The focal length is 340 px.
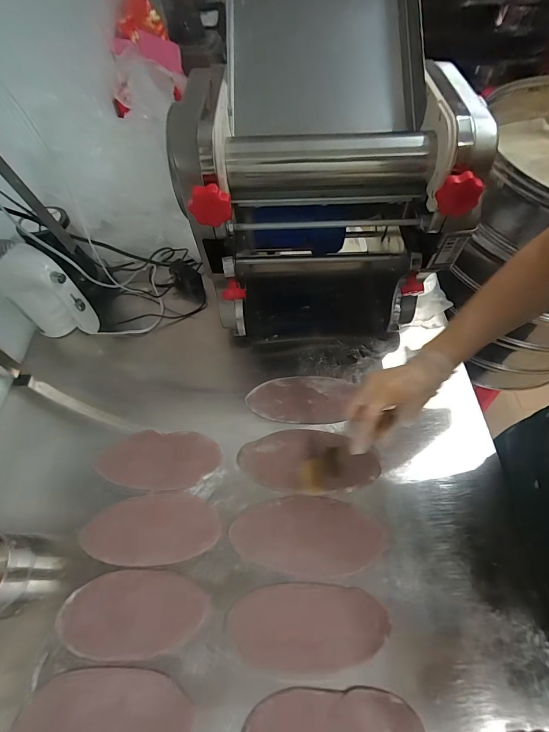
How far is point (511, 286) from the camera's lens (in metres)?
0.382

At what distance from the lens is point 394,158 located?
0.391 m

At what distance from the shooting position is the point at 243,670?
40.5 cm

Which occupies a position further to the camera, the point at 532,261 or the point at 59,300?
the point at 59,300

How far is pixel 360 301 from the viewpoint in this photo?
0.694 metres

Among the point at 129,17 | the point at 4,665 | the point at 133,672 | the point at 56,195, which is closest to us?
the point at 133,672

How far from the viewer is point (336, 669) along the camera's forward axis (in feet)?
1.322

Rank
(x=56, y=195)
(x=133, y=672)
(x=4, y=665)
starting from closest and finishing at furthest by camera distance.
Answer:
(x=133, y=672)
(x=4, y=665)
(x=56, y=195)

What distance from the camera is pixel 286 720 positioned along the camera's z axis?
1.252 ft

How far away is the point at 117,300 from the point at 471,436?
0.804 metres

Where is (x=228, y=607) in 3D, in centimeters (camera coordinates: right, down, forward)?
(-5.5, 29.3, 43.3)

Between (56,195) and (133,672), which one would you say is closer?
(133,672)

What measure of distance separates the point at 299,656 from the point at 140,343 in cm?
54.2

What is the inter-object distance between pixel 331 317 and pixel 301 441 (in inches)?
10.89

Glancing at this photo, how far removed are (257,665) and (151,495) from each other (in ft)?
0.798

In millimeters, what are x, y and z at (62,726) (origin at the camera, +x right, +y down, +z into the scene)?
(-224, 382, 390)

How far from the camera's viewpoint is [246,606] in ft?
1.425

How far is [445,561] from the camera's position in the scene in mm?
453

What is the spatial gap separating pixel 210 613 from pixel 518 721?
352 mm

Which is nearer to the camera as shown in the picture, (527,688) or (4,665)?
(527,688)

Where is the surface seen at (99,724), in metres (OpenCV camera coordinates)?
(-0.186, 0.381, 0.390)

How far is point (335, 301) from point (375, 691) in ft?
1.900

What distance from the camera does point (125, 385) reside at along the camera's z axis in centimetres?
87.4
